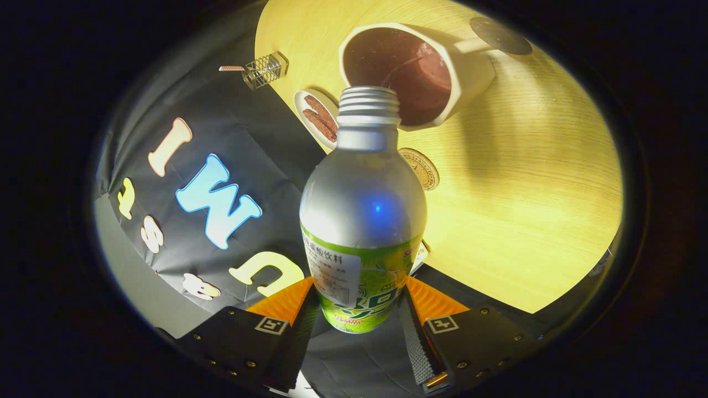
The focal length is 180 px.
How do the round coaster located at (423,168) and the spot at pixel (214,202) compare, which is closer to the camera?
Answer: Pretty sure it's the round coaster located at (423,168).
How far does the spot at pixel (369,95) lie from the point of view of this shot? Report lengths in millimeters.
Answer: 63 mm from the camera.
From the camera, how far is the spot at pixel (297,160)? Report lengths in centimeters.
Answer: 65.6 cm from the camera.
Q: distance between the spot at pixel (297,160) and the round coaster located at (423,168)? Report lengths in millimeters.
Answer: 518 mm
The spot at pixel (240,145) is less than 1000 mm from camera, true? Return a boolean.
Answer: true
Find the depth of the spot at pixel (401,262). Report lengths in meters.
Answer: Depth: 0.085 m.
